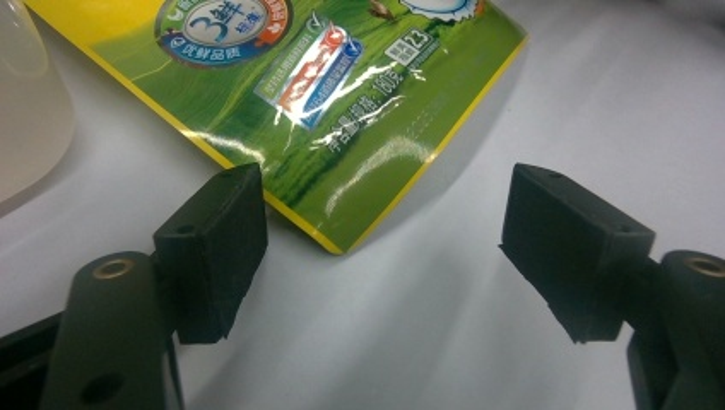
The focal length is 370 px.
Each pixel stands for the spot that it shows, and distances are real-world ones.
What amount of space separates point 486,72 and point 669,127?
0.115 m

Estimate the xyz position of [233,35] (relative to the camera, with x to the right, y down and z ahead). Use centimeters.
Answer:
(-4.0, -5.2, 11.3)

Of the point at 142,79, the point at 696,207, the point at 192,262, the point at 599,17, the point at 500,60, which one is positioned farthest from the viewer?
the point at 599,17

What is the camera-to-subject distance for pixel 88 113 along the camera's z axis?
0.354 feet

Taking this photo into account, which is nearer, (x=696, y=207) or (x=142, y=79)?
(x=142, y=79)

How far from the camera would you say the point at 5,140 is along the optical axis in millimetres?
79

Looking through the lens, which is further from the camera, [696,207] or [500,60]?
[696,207]

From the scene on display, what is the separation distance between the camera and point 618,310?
7.2 centimetres

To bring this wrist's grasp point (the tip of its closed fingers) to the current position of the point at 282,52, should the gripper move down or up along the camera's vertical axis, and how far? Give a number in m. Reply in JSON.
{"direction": "up", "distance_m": 0.041}

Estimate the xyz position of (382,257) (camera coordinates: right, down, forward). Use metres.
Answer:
(0.006, 0.015, 0.110)

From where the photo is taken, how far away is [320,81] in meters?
0.108

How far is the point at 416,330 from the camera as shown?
0.335ft

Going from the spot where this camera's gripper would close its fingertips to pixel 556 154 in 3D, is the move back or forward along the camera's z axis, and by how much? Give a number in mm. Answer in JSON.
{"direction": "forward", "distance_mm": 40}

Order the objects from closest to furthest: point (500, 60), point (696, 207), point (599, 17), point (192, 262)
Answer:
point (192, 262), point (500, 60), point (696, 207), point (599, 17)

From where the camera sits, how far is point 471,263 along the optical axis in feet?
0.380

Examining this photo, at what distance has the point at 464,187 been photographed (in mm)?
129

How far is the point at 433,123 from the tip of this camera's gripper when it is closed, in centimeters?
2.6

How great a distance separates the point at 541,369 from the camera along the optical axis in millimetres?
105

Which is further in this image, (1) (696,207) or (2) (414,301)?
(1) (696,207)

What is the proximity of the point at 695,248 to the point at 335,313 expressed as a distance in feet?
0.471

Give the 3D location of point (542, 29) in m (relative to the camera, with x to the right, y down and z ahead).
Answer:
(0.092, -0.089, 0.188)

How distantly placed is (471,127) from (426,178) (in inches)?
1.33

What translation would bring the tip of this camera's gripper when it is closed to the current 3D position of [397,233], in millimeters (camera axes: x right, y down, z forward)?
(6, 13, 7)

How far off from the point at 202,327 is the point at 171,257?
0.015m

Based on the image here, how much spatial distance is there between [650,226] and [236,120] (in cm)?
15.5

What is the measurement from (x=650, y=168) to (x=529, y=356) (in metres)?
0.110

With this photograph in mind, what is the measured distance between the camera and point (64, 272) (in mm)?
88
